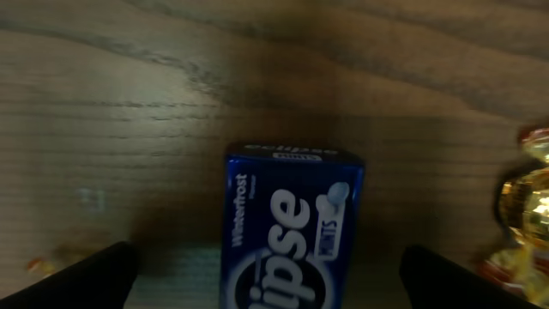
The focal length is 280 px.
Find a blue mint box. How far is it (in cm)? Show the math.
Position in the image: (292, 227)
Edge pixels: (223, 225), (355, 232)
Apparent span = √((355 - 223)² + (232 - 225)²) = 132 px
Real span ≈ 3.6 cm
Distance = focal length · real span / apparent span = 280 · 3.6 / 132 = 7.6 cm
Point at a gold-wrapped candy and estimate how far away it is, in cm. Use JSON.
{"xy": [525, 210], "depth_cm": 9.5}
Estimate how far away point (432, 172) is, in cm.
10.1
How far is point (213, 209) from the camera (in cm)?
10.0
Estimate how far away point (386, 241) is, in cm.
10.4
